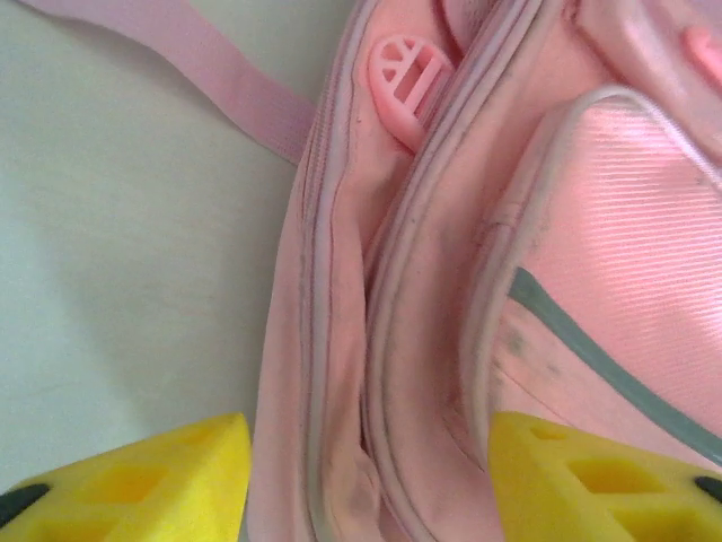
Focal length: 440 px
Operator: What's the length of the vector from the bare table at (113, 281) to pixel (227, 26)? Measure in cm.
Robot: 10.0
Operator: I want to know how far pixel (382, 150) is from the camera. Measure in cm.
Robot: 12.9
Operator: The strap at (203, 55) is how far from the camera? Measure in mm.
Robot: 157
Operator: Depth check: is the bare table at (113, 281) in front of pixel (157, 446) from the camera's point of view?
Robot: No
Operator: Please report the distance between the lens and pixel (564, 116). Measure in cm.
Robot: 14.0
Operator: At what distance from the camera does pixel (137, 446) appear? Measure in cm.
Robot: 7.6
